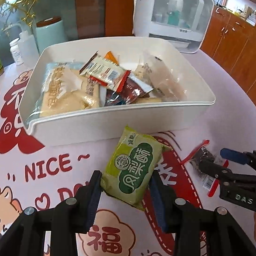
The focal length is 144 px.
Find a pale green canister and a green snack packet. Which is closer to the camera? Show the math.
Pale green canister: pixel (49, 34), depth ≈ 30.9 cm
Green snack packet: pixel (133, 164), depth ≈ 10.9 cm
Comparison: 10.9 < 30.9
Answer: green snack packet
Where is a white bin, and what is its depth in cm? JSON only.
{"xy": [119, 114], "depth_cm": 18.0}
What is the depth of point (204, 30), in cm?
34.7
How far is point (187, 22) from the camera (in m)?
0.331
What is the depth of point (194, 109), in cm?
19.9
